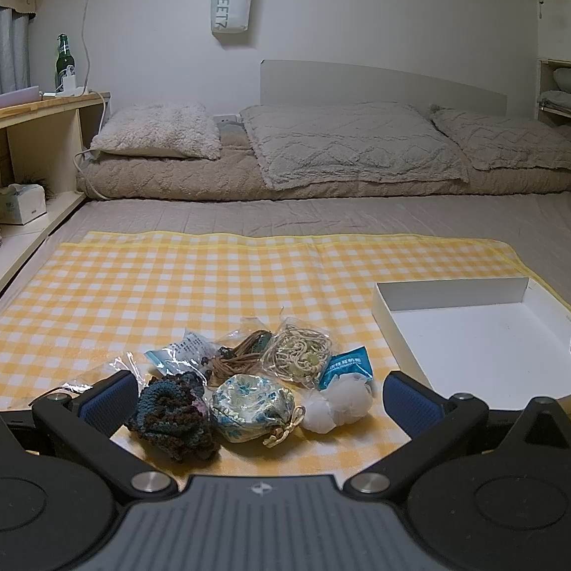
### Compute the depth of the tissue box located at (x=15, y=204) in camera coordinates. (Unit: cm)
Approximately 72 centimeters

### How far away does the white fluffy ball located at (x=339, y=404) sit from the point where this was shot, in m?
Approximately 0.33 meters

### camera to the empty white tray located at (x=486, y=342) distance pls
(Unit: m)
Approximately 0.46 meters

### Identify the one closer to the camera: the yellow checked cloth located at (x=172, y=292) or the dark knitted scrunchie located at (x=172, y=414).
The dark knitted scrunchie

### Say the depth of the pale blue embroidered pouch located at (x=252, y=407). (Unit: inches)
Approximately 12 inches

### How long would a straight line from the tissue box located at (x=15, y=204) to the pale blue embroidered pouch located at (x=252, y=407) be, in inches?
Approximately 30 inches

